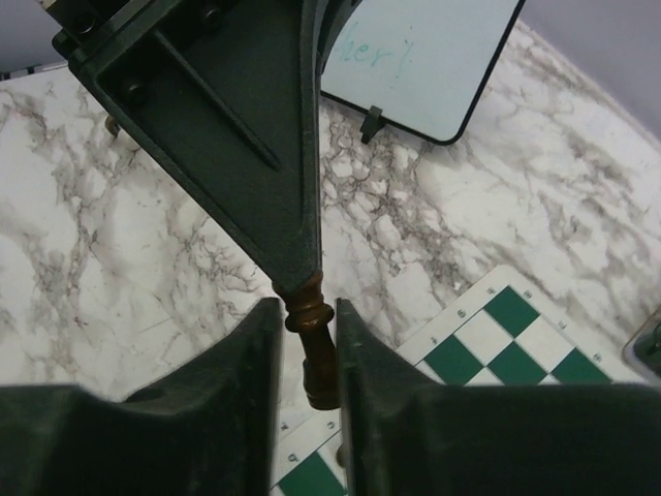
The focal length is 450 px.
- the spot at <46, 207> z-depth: 44.7 cm.
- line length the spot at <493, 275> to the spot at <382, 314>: 11.2 cm.
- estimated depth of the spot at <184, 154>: 12.6 cm.
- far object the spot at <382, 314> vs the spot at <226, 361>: The spot at <382, 314>.
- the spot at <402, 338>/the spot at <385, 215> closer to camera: The spot at <402, 338>.
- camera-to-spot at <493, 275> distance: 41.8 cm.
